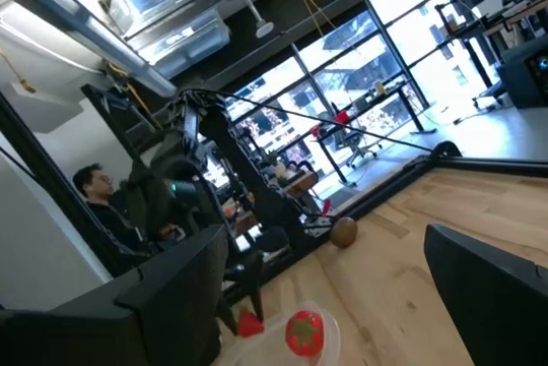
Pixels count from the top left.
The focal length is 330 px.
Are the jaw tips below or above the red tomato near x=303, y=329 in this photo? Above.
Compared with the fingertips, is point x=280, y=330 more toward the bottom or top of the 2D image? Bottom.
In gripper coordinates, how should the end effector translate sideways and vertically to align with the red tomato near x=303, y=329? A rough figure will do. Left by 11 mm, down by 260 mm.
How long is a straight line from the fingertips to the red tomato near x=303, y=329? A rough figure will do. 342 mm.
